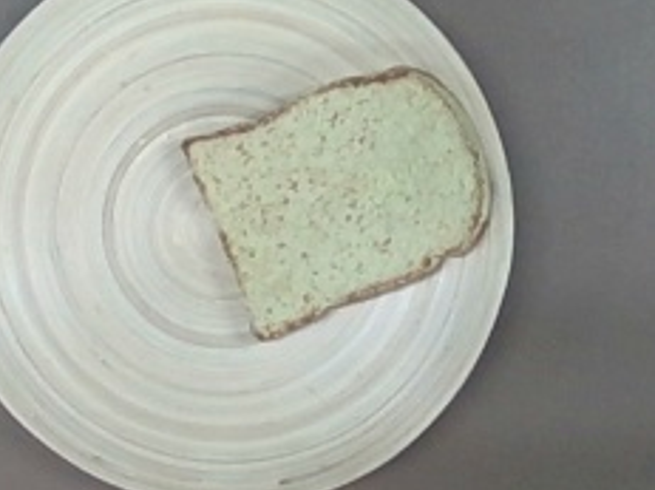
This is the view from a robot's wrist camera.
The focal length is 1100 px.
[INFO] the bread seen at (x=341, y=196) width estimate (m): 0.14
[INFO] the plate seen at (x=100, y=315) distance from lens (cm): 61
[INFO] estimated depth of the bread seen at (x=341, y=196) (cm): 57
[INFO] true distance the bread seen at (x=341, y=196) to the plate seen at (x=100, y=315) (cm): 15
